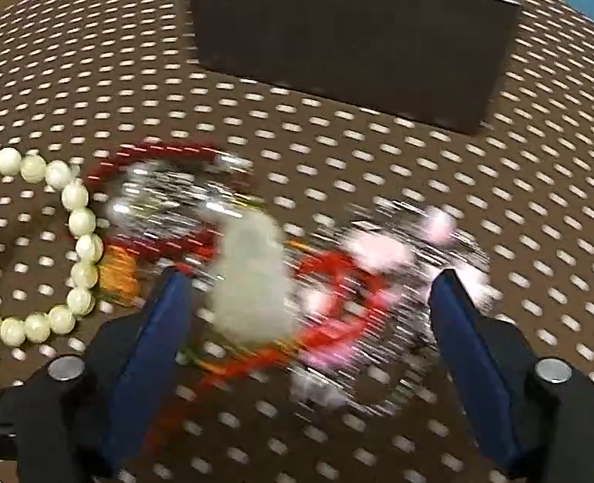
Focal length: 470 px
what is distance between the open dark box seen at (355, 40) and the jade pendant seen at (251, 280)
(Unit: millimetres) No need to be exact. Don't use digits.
Ninety-nine millimetres
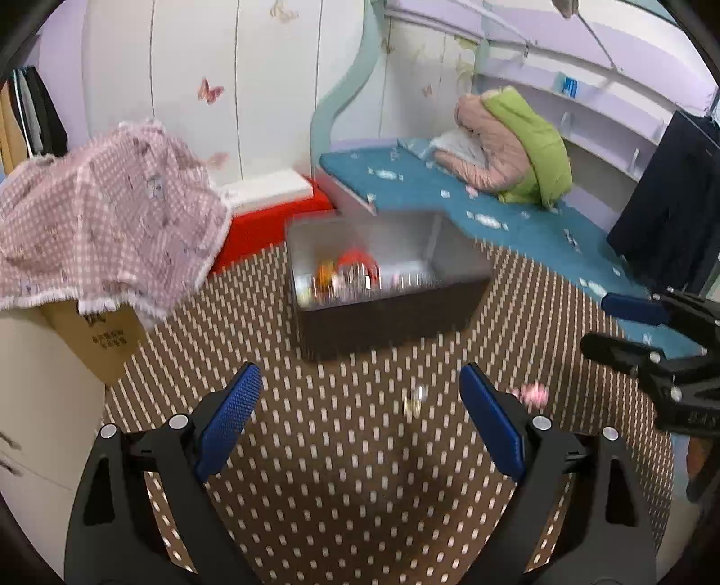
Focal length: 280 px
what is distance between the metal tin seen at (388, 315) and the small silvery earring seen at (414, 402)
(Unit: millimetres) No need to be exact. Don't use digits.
Sixty-three millimetres
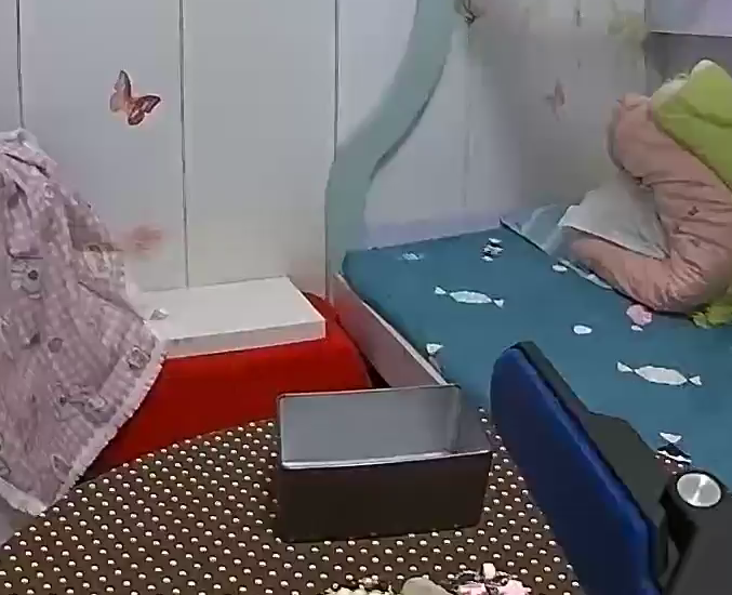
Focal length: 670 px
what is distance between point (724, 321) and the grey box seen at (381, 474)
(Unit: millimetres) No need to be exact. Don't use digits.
One thousand two hundred thirty-five millimetres
